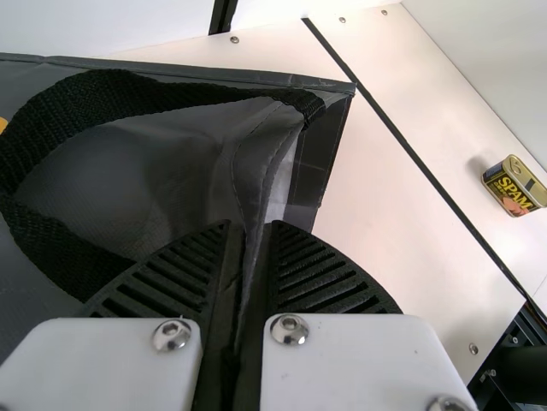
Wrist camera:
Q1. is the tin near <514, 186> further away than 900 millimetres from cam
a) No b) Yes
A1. a) No

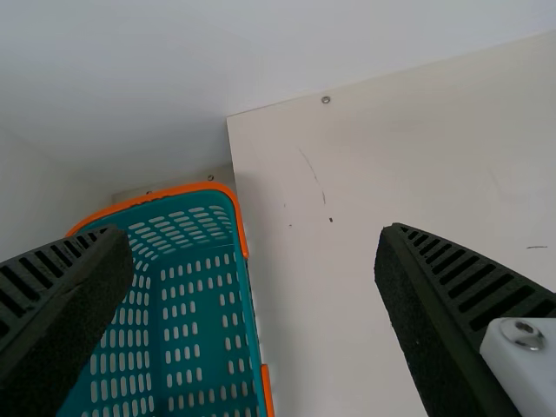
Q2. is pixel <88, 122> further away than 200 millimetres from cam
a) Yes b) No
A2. a) Yes

